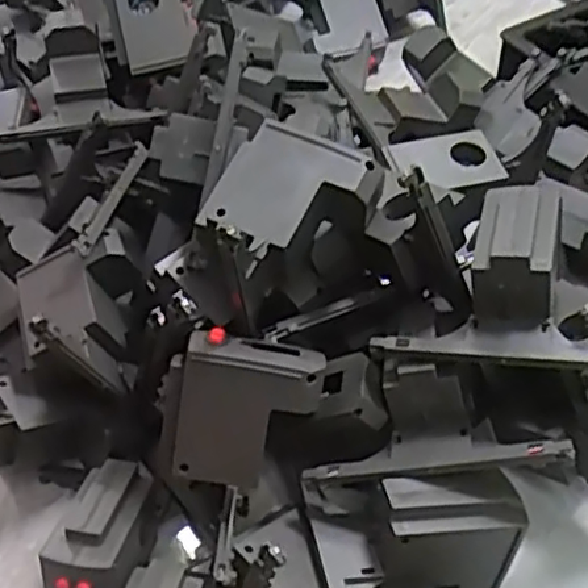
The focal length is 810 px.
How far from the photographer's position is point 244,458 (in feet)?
1.443

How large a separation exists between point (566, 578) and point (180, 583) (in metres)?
0.230

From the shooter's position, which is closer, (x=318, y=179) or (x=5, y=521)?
(x=318, y=179)

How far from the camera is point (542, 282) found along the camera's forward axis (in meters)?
0.418

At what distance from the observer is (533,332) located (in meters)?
0.426

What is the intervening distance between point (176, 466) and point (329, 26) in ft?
1.613

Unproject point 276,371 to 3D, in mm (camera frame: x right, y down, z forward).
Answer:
(-9, 41, 430)

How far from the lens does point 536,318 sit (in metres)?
0.427

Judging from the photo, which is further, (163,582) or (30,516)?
(30,516)

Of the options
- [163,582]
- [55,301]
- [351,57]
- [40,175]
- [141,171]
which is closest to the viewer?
[163,582]

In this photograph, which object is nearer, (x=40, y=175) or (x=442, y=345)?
(x=442, y=345)

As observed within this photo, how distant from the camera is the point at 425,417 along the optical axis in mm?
442

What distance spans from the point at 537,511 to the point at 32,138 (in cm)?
44.2

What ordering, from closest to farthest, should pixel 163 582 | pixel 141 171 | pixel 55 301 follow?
pixel 163 582
pixel 55 301
pixel 141 171

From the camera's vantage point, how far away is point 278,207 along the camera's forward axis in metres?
0.441

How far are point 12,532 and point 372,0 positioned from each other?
0.578 m

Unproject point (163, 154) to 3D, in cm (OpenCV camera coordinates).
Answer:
(-8.1, -8.7, 50.8)

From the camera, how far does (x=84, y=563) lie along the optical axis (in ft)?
1.369

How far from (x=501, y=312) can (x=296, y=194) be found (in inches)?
4.92

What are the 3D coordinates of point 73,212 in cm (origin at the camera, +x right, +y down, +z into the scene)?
(-15.6, -5.7, 57.0)

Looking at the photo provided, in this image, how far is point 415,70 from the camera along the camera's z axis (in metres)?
0.729

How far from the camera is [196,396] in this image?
432mm

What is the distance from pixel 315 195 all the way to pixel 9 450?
244 mm
